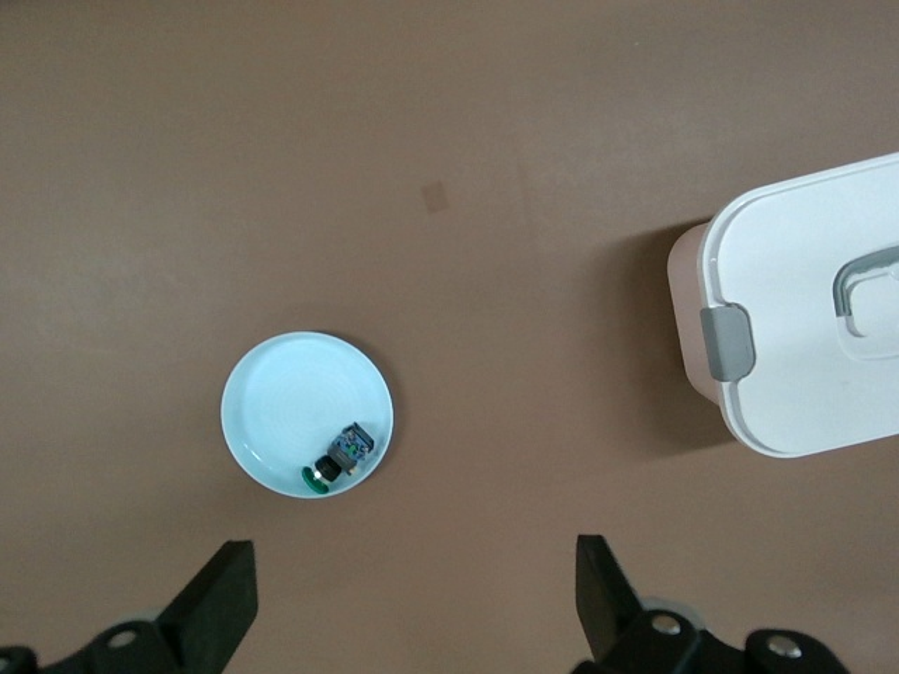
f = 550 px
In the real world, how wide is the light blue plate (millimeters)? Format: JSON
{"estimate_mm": 184}

